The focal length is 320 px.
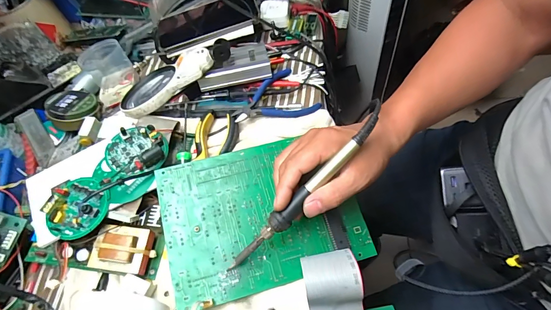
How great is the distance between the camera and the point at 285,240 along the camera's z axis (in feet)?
1.170

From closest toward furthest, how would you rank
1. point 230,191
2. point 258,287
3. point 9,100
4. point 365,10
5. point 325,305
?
point 325,305, point 258,287, point 230,191, point 9,100, point 365,10

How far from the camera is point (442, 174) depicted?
39.4 centimetres

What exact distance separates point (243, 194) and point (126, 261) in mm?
143

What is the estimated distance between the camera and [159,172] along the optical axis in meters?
0.377

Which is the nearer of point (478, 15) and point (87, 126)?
point (478, 15)

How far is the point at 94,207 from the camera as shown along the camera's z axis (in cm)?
35.8

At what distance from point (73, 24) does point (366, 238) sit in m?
0.651

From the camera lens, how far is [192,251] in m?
0.346

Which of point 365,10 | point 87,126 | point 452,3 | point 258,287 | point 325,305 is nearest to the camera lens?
point 325,305

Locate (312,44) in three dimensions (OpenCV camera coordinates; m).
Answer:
(0.059, -0.179, 0.523)

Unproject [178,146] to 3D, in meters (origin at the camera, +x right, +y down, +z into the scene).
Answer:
(-0.131, -0.012, 0.438)

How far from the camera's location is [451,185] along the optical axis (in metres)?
0.389

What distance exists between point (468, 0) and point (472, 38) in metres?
1.155

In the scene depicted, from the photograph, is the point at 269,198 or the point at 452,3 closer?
the point at 269,198

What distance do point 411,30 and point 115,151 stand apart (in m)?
1.299

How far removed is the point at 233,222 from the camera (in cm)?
36.1

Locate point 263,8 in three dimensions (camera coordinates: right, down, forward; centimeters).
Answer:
(-2.0, -24.5, 54.0)

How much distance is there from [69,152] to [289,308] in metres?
0.360

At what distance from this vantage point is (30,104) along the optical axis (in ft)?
1.674

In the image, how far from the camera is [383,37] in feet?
2.544

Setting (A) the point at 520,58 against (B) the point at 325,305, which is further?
(A) the point at 520,58

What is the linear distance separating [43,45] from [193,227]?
428 millimetres
